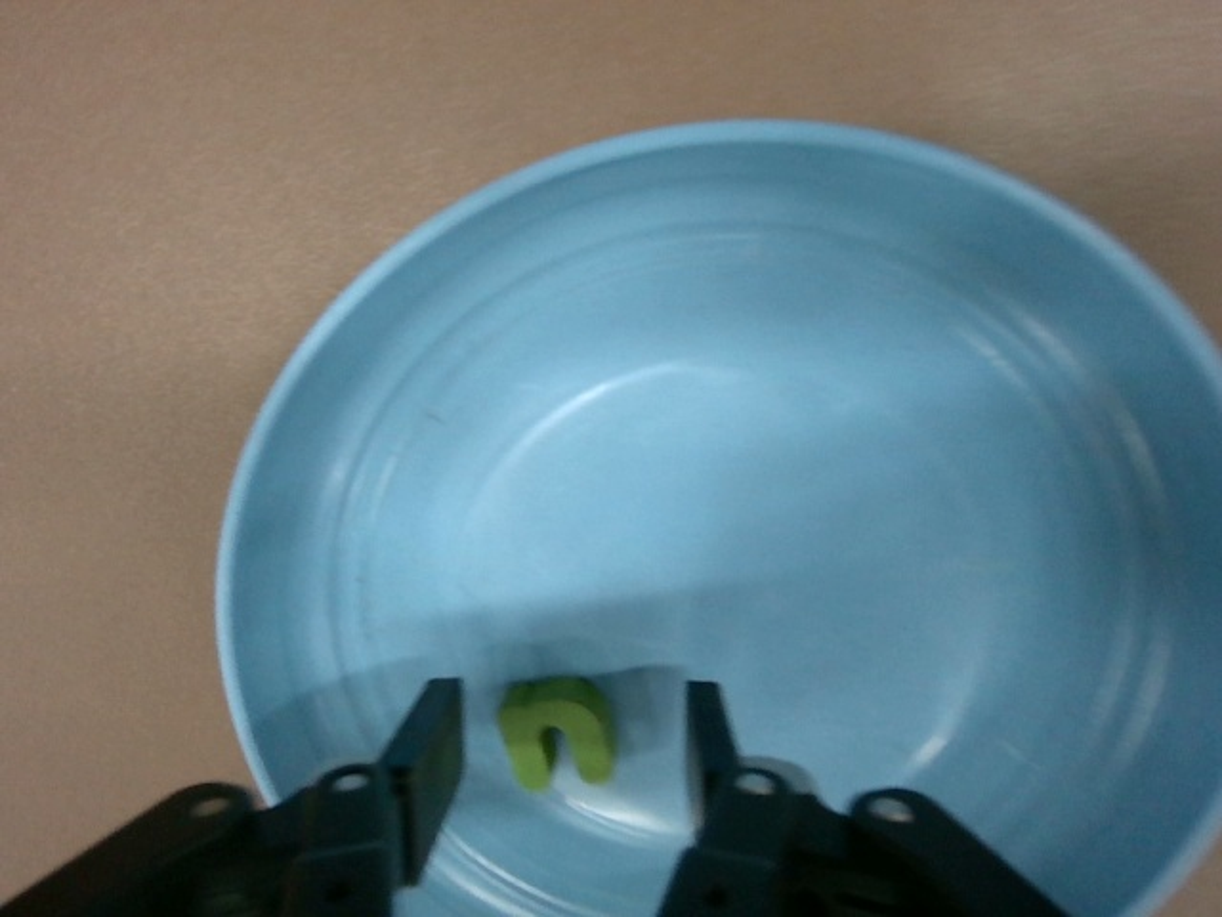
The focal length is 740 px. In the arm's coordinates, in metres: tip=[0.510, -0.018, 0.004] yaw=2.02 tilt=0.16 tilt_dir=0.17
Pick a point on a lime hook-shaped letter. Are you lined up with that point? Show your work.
Lime hook-shaped letter: pixel (556, 728)
Spot straight below the gripper: (570, 746)
Gap right in the picture ≈ -0.004 m
Gap up in the picture ≈ 0.002 m
Picture right, in the arm's axes = (cos(yaw), sin(yaw)) = (cos(2.02), sin(2.02)) = (-0.434, 0.901)
Picture up, in the arm's axes = (-sin(yaw), cos(yaw)) = (-0.901, -0.434)
Move = gap right × picture right + gap up × picture up = -0.004 × (-0.434, 0.901) + 0.002 × (-0.901, -0.434) = (0.000, -0.004) m
New position = tip + move = (0.510, -0.018) + (0.000, -0.004) = (0.510, -0.022) m
Distance to move = √(0.000² + (-0.004)²) = 0.004 m
Lined up (within 0.02 m)? 0.004 < 0.02, so yes
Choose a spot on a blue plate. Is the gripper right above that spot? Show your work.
Blue plate: pixel (802, 442)
Spot straight below the gripper: (570, 746)
Gap right in the picture ≈ 0.050 m
Gap up in the picture ≈ 0.068 m
Picture right, in the arm's axes = (cos(yaw), sin(yaw)) = (cos(2.02), sin(2.02)) = (-0.434, 0.901)
Picture up, in the arm's axes = (-sin(yaw), cos(yaw)) = (-0.901, -0.434)
Move = gap right × picture right + gap up × picture up = 0.050 × (-0.434, 0.901) + 0.068 × (-0.901, -0.434) = (-0.083, 0.016) m
New position = tip + move = (0.510, -0.018) + (-0.083, 0.016) = (0.427, -0.002) m
Distance to move = √((-0.083)² + 0.016²) = 0.085 m
Lined up (within 0.02 m)? 0.085 ≥ 0.02, so no
